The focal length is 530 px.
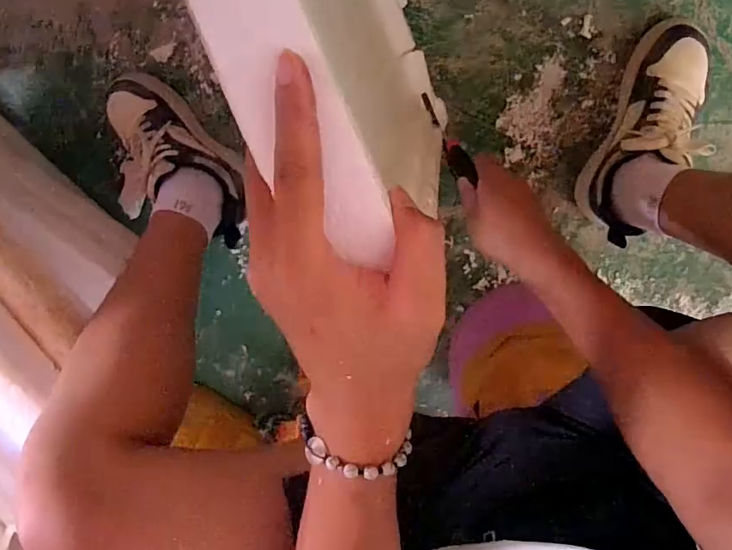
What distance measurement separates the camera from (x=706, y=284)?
67.4 cm

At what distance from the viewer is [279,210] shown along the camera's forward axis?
0.22m

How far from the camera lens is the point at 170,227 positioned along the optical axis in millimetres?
548

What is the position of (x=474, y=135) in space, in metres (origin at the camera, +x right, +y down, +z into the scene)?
(0.134, -0.175, 0.637)

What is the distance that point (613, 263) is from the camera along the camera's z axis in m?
0.68

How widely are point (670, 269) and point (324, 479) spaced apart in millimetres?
609

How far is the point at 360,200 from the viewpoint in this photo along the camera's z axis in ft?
0.76

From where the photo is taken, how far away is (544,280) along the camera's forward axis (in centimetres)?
41.6

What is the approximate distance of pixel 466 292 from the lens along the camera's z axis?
2.458ft

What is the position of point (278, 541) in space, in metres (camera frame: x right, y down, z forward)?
(-0.076, 0.214, 0.384)

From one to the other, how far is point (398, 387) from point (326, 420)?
5.4cm

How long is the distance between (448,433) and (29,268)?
18.47 inches

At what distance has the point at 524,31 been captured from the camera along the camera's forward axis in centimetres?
55.6

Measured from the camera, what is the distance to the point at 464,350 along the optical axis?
0.75 metres

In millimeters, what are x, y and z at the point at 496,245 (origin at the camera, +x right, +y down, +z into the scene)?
(117, -26, 467)
